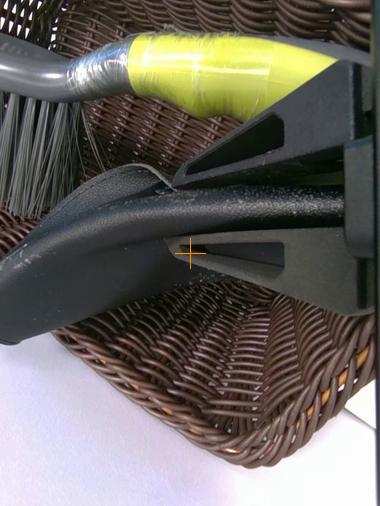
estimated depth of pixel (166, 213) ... 103 mm
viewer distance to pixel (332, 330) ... 167 mm
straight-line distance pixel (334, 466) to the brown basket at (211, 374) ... 99 mm
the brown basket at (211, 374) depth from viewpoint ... 214 mm
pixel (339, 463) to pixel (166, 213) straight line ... 215 mm
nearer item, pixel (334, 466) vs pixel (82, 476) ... Pixel (82, 476)
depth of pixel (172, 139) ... 245 mm
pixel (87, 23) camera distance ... 238 mm
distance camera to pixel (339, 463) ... 222 mm
